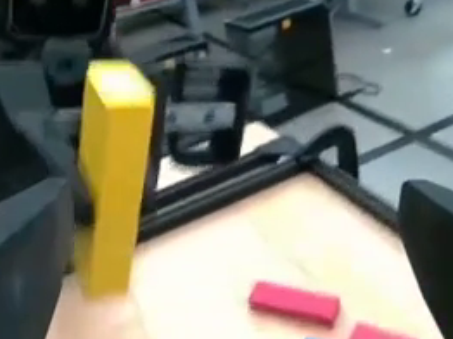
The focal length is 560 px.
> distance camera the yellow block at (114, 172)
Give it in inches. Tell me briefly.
Approximately 6.6 inches.
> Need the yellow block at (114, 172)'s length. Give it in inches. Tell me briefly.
Around 3.1 inches, longest side.
